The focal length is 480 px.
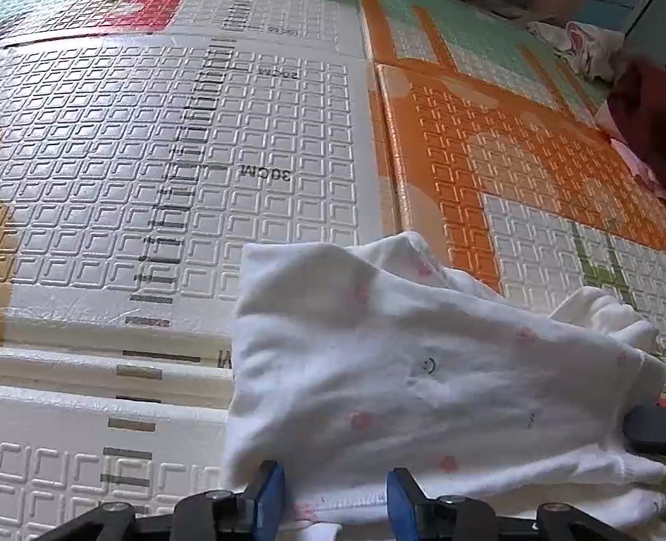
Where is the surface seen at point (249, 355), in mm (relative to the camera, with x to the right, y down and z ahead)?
(-31, 31, 173)

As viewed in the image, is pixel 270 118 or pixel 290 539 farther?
pixel 270 118

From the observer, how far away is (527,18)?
650 mm

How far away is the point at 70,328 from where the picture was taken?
181mm

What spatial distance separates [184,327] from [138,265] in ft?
0.132

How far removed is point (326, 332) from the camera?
18.1 cm

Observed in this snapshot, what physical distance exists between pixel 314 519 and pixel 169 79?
287 mm

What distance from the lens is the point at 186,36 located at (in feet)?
1.123

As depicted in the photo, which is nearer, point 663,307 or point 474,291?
point 474,291

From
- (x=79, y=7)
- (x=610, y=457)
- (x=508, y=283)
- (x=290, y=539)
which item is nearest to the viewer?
(x=290, y=539)

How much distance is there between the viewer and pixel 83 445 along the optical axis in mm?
154

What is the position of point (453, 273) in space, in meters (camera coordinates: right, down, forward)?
(0.056, 0.000, 0.217)

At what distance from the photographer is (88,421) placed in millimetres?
160

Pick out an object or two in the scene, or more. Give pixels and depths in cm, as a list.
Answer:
- play mat (92,179): 23.2 cm
- white garment (418,377): 17.5 cm

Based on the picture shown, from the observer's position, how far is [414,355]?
18.0 cm

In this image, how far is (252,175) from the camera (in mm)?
256

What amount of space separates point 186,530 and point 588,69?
696 mm

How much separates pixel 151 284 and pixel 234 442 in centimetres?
8.9
